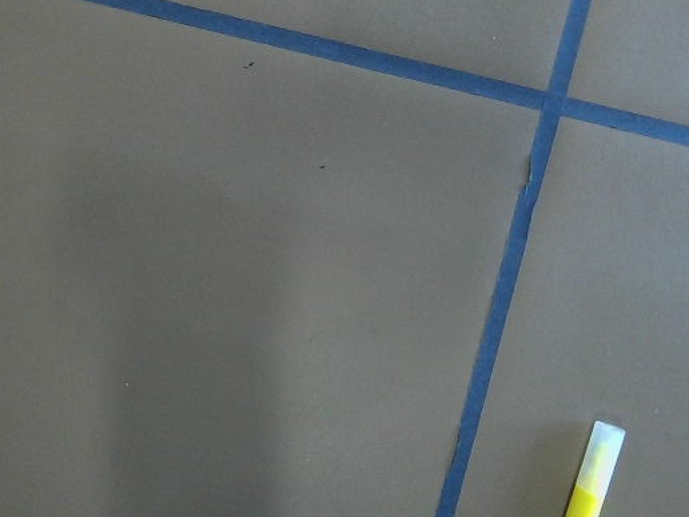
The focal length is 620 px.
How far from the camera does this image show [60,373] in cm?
33.3

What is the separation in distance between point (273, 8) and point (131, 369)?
0.675 feet

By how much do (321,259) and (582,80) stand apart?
0.544 feet

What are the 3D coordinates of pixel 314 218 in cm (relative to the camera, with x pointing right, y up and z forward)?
(-1.6, 2.1, 32.7)

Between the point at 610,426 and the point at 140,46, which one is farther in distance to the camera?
the point at 610,426

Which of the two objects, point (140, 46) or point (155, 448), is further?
point (155, 448)

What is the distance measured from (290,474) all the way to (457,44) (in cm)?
24.7

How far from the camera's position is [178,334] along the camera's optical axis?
33.2cm

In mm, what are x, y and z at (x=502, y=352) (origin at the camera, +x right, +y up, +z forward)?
(85, -50, 335)

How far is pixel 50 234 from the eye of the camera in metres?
0.326

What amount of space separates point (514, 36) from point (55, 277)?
0.274m

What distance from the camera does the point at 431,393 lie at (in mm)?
337

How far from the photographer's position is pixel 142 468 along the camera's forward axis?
33.9 centimetres

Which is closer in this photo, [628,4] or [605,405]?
[628,4]

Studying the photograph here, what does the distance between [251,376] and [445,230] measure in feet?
0.427

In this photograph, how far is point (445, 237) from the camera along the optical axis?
32.9 centimetres

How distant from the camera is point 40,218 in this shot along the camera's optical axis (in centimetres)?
32.5

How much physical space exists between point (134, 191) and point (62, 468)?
15.7 centimetres

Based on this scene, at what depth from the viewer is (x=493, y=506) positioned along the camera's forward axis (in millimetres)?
344

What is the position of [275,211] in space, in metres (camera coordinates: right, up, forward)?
(-0.037, 0.025, 0.326)

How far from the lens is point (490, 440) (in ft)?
1.117
